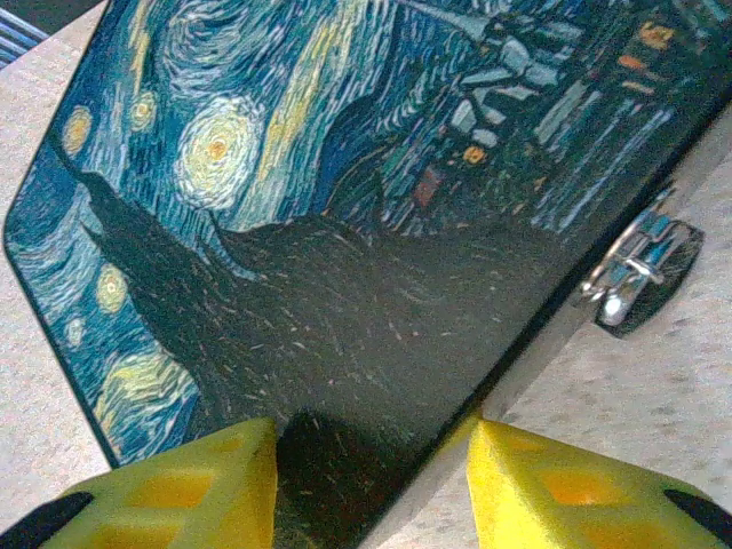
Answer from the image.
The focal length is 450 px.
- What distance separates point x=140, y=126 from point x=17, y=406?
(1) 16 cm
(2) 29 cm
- 2
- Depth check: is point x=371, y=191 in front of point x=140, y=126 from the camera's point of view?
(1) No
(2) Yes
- 2
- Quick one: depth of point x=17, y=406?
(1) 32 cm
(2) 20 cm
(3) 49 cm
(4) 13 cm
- 1
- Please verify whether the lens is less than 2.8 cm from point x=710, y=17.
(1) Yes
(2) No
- 2
